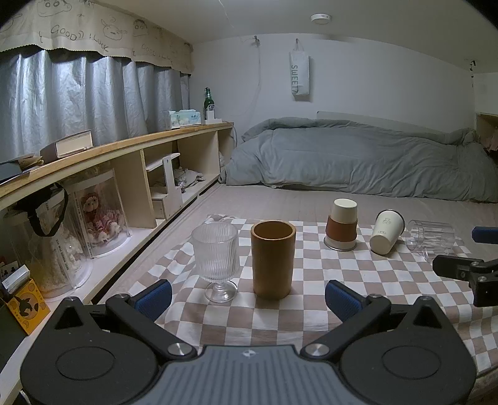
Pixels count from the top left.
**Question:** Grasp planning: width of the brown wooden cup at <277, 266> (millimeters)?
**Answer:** 65 millimeters.

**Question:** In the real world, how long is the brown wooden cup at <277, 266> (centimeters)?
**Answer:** 13.5 centimeters.

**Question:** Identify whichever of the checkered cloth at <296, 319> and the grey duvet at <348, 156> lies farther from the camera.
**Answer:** The grey duvet.

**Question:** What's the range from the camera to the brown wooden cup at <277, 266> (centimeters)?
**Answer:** 35.5 centimeters.

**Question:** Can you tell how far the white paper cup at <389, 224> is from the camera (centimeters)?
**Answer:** 48.0 centimeters.

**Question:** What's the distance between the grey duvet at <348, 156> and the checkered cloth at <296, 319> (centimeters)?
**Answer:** 103.1 centimeters.

